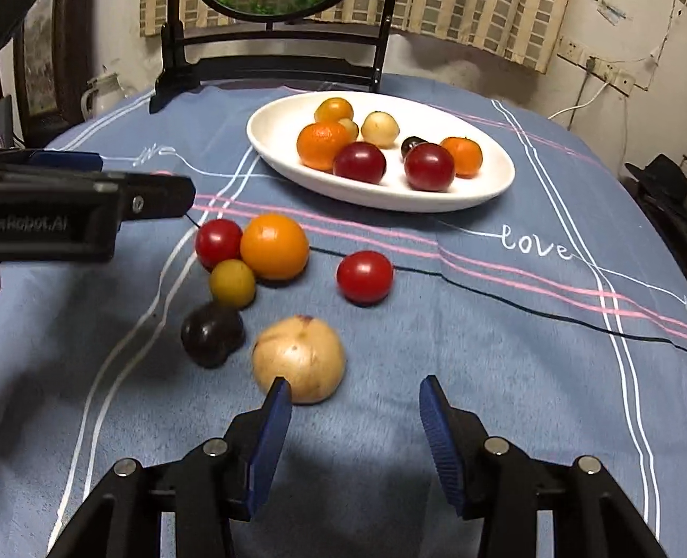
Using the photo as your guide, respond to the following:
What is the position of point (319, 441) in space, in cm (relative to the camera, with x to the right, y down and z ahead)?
(-1.1, 6.9, 12.8)

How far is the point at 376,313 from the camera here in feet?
0.58

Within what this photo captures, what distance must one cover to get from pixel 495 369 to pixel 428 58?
1.08 metres

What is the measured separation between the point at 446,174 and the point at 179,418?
0.778 feet

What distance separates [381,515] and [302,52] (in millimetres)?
1222

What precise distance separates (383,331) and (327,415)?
0.06 metres

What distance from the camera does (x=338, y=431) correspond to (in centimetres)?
13.1

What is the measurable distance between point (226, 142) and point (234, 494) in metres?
0.32

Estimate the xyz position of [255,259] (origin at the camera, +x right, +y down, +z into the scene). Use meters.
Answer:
(-0.047, -0.011, 0.171)

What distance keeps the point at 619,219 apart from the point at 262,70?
0.54m

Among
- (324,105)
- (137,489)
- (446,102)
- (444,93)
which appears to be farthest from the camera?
(444,93)

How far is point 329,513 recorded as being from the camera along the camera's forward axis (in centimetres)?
10.5

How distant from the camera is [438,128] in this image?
13.58 inches

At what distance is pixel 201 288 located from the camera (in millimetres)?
178

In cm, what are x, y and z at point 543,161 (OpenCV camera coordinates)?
(25.7, -15.8, 34.6)

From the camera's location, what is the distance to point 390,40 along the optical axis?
2.815 feet

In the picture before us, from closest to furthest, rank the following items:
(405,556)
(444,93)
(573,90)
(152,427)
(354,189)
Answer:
(405,556) → (152,427) → (354,189) → (444,93) → (573,90)

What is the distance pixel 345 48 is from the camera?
900 millimetres

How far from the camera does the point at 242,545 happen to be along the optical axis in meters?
0.09

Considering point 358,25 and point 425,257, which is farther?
point 358,25

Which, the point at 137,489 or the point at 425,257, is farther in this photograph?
the point at 425,257

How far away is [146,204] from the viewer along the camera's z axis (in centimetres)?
10.1

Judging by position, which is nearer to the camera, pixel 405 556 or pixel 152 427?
pixel 405 556
